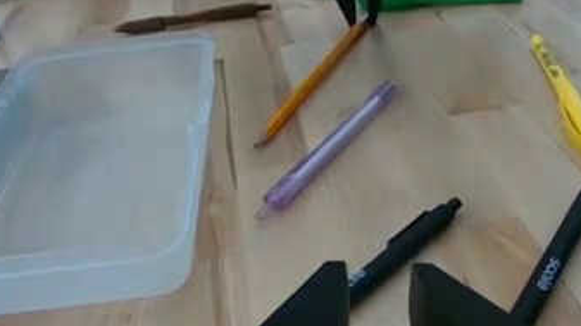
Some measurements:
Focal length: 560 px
Figure out if the end effector must move up or down in its own image frame to point at the green pen located at 400,0. Answer in a sentence. Answer: Per the wrist feed, pointing the jaws at the green pen located at 400,0 needs a move up.
How far off is the lilac pen located at 316,159 from the hand's fingertips (centimetres)? Answer in a sentence. Answer: The lilac pen located at 316,159 lies roughly 21 cm from the fingertips.
Would the gripper still be short of the orange pencil located at 328,64 after advancing 20 cm in the direction it points? Answer yes or no. Answer: yes
Move the end effector until it points at the orange pencil located at 328,64 — how far in each direction, sideways and vertical (centimetres)? Answer in a sentence. Answer: The horizontal and vertical correction to target the orange pencil located at 328,64 is 1 cm left and 0 cm up.
Still short of the green pen located at 400,0 after the jaws advance 20 cm straight ahead? Answer yes or no. Answer: yes
